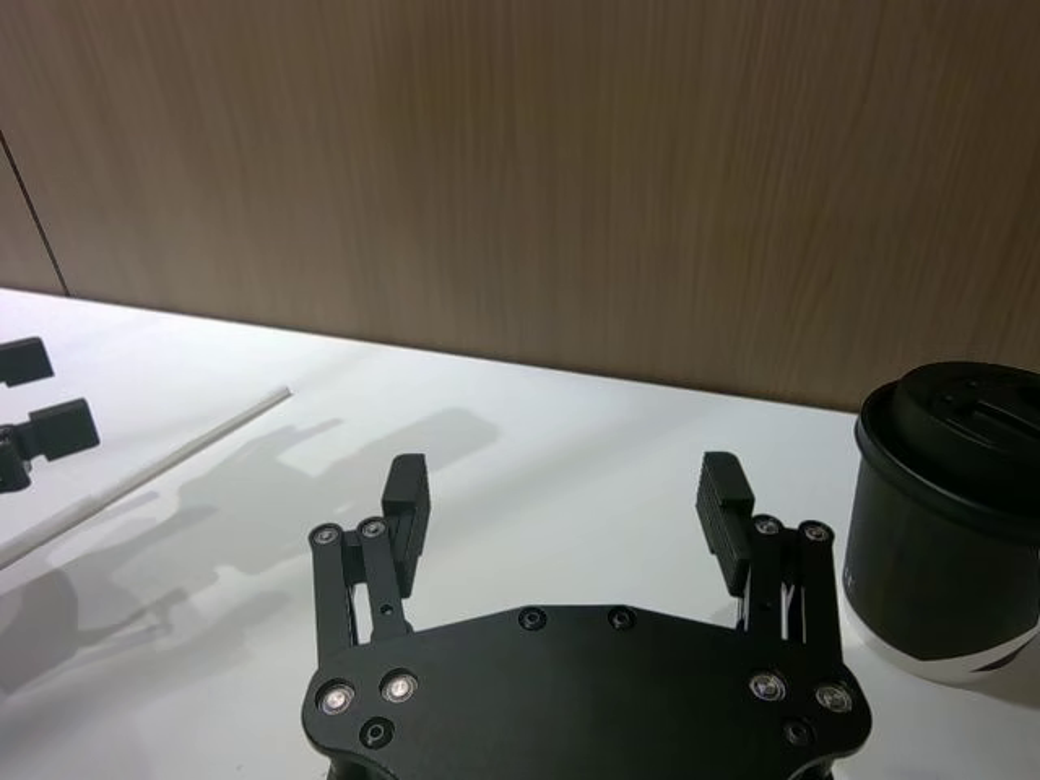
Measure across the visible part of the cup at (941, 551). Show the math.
Real size ~ 12.1 cm
Endpoints: (941, 363), (941, 678)
Size in pixels = 678 - 363 = 315 px
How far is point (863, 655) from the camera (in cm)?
25.7
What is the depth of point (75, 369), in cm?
47.5
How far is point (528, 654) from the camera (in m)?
0.116
